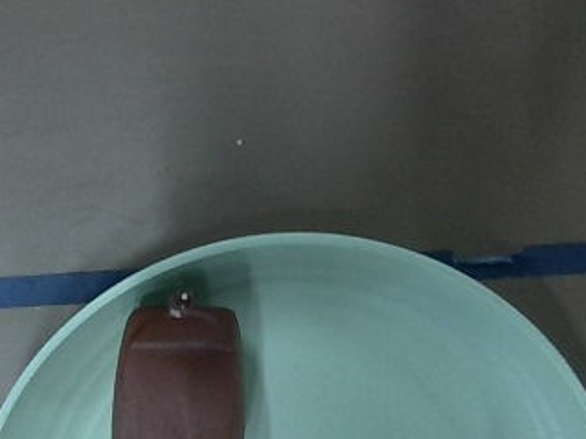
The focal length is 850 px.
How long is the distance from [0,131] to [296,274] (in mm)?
100

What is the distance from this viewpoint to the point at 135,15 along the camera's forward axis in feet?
0.830

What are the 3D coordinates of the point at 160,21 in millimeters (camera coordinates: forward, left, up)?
(254, 39, 59)

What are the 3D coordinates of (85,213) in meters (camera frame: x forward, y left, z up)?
(0.261, 0.064, 0.002)

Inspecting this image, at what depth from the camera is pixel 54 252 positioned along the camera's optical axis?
0.262 meters

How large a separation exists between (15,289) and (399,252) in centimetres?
12.0

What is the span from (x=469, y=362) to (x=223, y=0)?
0.133 metres

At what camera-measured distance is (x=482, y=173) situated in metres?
0.264

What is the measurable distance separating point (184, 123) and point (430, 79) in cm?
7.5

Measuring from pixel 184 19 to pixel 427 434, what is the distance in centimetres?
15.0

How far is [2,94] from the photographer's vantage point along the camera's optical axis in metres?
0.255

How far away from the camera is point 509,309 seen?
249 millimetres

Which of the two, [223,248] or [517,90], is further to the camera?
[517,90]

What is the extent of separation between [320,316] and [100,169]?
82mm

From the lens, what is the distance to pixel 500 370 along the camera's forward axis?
26.4 cm

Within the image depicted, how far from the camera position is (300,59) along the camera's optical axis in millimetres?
257

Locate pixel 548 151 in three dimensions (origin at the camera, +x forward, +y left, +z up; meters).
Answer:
(0.264, -0.078, 0.021)

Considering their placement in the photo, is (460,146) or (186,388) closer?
(186,388)

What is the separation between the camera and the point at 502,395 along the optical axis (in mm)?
267

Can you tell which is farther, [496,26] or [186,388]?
[496,26]

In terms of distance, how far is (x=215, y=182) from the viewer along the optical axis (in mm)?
261
